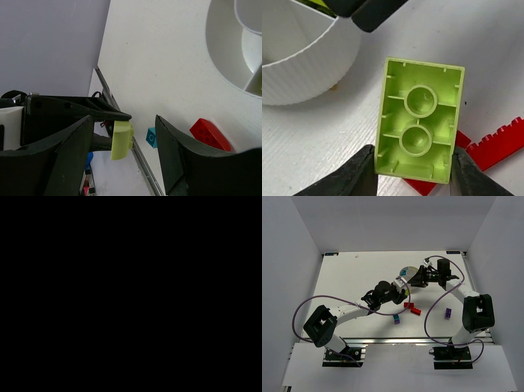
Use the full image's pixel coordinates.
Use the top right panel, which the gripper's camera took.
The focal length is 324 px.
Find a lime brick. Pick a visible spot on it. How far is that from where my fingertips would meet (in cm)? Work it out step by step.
Where the fingertips would meet: pixel (414, 154), depth ≈ 14.9 cm
Lime brick: pixel (418, 118), depth ≈ 13.3 cm
Ahead = object depth − fingertip depth = 13.3 − 14.9 = -1.6 cm
Right of the fingertips ≈ 0.2 cm
Down from the fingertips ≈ -1.6 cm
Total distance = √(ahead² + right² + down²) = √((-1.6)² + 0.2² + (-1.6)²) = 2.3 cm
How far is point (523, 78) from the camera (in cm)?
32.8
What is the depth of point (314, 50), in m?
0.23
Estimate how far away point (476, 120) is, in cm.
31.1
